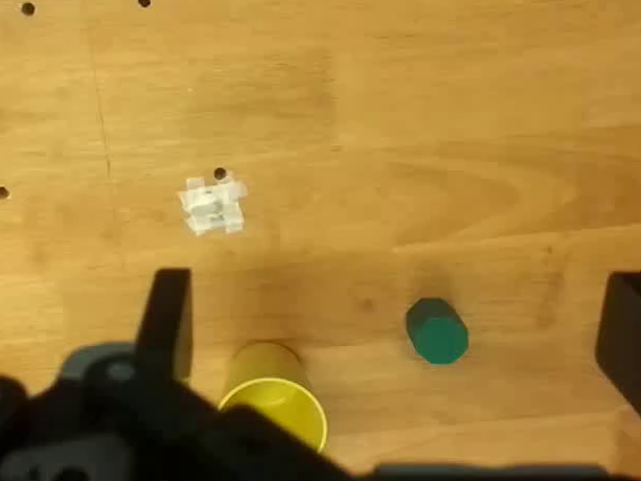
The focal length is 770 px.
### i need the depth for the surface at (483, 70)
approximately 549 millimeters

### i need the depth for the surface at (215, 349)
approximately 591 millimeters

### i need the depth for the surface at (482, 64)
approximately 547 millimeters

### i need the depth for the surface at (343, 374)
approximately 607 millimeters

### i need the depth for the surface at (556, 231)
approximately 589 millimeters

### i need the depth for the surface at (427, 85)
approximately 548 millimeters

